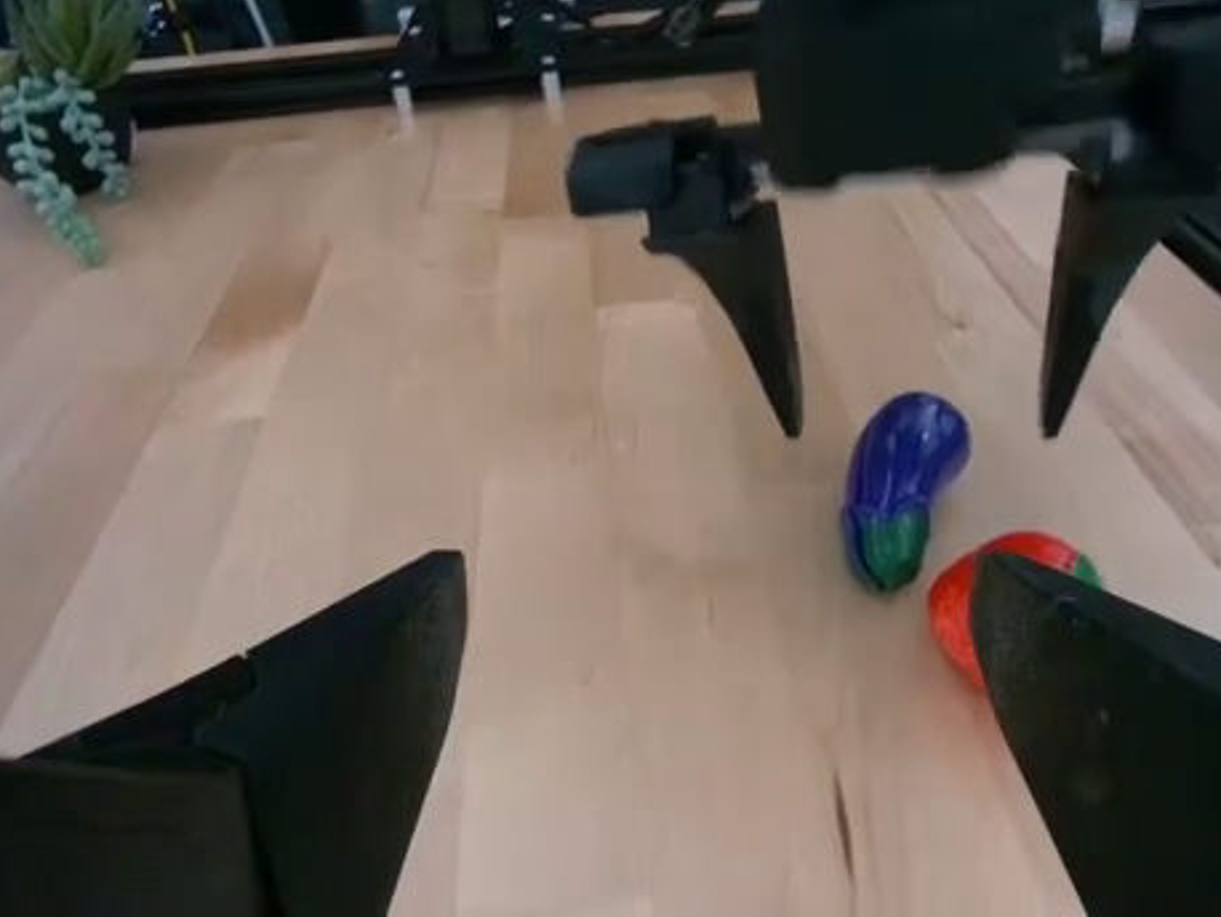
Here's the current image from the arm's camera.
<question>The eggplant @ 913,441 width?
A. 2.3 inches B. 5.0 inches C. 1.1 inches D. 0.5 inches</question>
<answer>C</answer>
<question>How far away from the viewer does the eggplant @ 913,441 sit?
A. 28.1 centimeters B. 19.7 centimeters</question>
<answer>A</answer>
